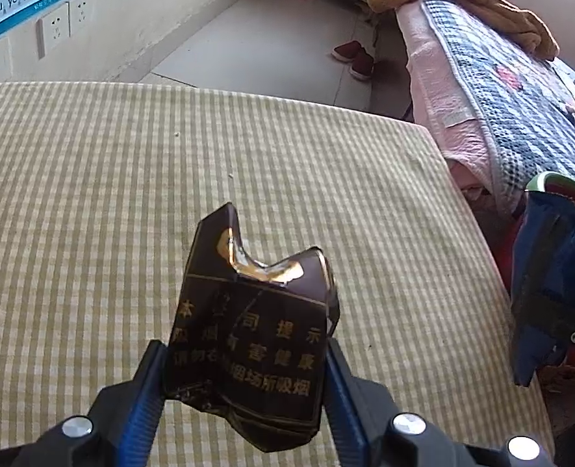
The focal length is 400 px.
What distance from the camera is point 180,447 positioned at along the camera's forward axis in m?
0.20

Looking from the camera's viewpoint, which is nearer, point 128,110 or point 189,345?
point 189,345

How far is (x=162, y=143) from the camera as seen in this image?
0.35m

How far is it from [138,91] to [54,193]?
0.518ft

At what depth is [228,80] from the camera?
1.26 meters

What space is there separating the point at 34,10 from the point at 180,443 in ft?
2.43

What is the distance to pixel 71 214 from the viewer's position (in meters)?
0.27

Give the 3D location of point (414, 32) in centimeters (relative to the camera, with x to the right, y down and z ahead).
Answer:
(36.7, -56.3, 98.6)

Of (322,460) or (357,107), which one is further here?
(357,107)

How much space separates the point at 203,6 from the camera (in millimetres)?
1381

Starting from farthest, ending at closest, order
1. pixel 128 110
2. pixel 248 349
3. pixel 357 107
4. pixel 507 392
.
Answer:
pixel 357 107, pixel 128 110, pixel 507 392, pixel 248 349

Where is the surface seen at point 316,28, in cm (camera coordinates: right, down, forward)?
(16.4, -101.0, 179.0)

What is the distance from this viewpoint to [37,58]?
2.025 feet

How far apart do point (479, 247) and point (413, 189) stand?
96 mm

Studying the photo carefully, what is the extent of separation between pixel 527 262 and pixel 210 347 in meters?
0.18

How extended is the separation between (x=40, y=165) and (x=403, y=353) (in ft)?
1.09

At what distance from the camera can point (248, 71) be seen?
1335 mm

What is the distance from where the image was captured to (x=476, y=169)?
1.481 ft

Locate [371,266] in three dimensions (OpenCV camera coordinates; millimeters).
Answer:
(71, 28, 334)

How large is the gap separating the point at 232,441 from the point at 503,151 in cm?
46.6

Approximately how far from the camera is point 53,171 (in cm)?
29.0

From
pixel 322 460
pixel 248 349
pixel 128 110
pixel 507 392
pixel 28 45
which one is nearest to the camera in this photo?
pixel 248 349

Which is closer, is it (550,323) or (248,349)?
(248,349)
